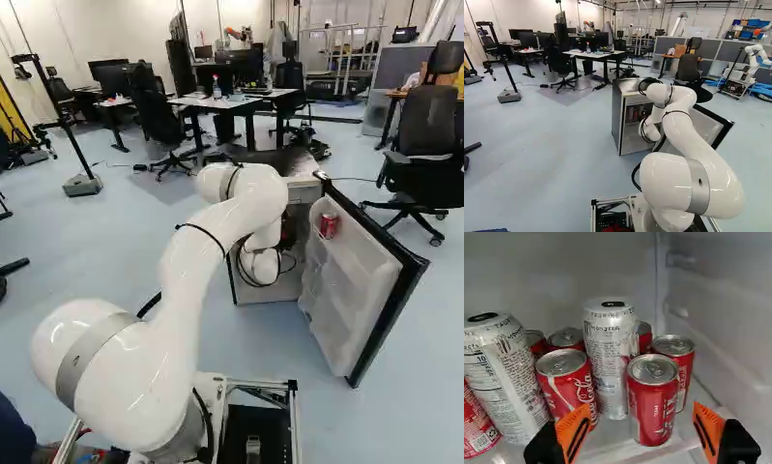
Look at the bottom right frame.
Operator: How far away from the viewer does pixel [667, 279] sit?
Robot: ~39.6 cm
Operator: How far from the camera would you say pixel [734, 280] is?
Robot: ~22.5 cm
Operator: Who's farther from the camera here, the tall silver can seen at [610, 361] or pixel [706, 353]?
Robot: pixel [706, 353]
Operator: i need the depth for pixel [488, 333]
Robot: ~18.7 cm
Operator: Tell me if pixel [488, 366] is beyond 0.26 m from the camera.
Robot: no
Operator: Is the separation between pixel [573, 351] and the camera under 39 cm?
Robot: yes
